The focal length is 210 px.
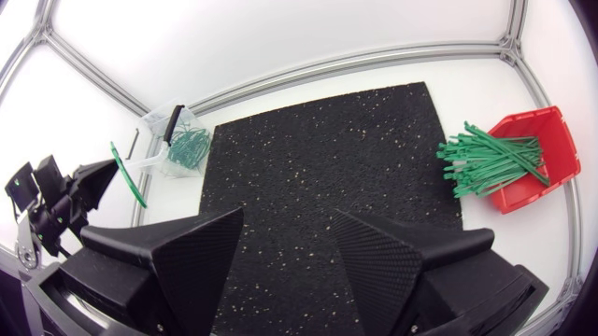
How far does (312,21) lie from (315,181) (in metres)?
0.373

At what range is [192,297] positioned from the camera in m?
0.058

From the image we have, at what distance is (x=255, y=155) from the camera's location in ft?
1.685

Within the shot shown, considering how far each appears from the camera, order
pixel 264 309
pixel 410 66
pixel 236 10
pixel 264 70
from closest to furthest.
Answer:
1. pixel 264 309
2. pixel 236 10
3. pixel 410 66
4. pixel 264 70

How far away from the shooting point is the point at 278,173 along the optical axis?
465 mm

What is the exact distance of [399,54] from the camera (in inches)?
17.20

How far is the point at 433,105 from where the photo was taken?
1.224 feet

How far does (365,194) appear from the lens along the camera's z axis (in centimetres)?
36.8

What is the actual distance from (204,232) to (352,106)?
0.447 m

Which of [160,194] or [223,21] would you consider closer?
[223,21]

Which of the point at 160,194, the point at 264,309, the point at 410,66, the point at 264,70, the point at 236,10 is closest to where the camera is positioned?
the point at 264,309

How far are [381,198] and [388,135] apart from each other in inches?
5.06

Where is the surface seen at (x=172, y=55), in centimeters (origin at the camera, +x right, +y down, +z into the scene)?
(-35.3, -30.7, 51.3)

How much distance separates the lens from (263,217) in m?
0.434

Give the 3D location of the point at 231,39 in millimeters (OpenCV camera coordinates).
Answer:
(-155, -311, 483)

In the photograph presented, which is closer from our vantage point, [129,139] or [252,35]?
[252,35]

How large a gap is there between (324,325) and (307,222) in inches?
8.15

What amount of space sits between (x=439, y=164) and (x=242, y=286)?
18.33 inches

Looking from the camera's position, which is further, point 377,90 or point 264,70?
point 264,70

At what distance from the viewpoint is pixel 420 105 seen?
0.387m

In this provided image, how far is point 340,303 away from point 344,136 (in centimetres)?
33.0

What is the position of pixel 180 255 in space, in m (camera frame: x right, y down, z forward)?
(-0.035, 0.031, 0.056)

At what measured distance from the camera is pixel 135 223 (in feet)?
2.028
